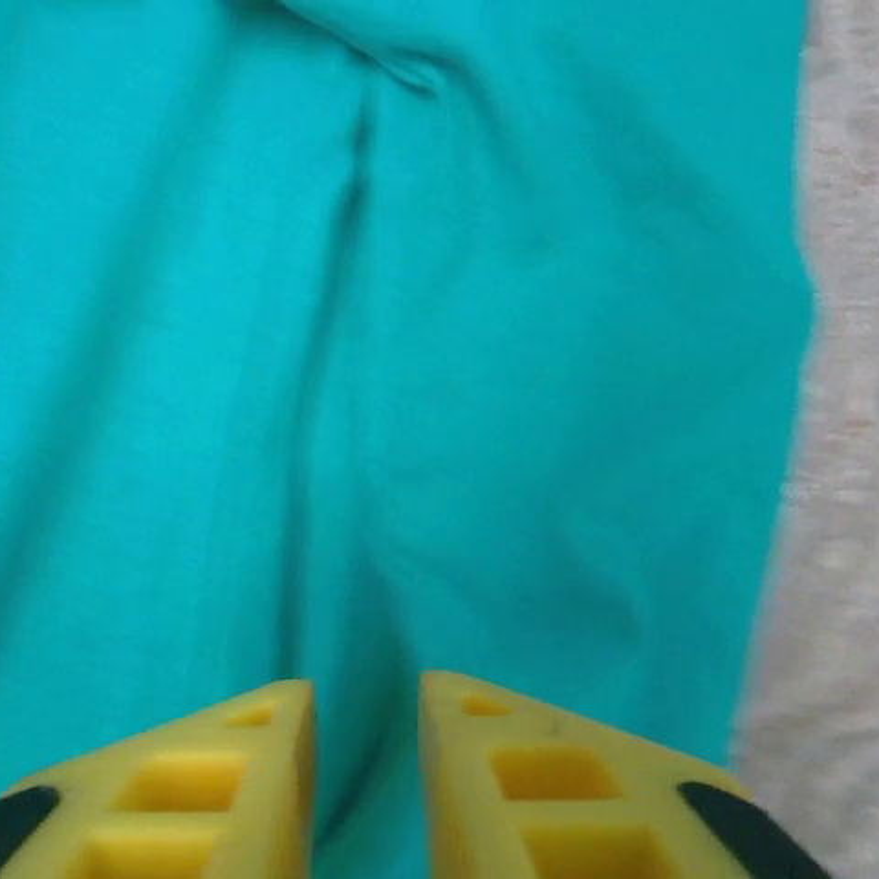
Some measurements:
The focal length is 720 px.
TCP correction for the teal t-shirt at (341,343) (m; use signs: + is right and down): [-0.005, -0.026]
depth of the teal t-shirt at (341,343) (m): 0.149
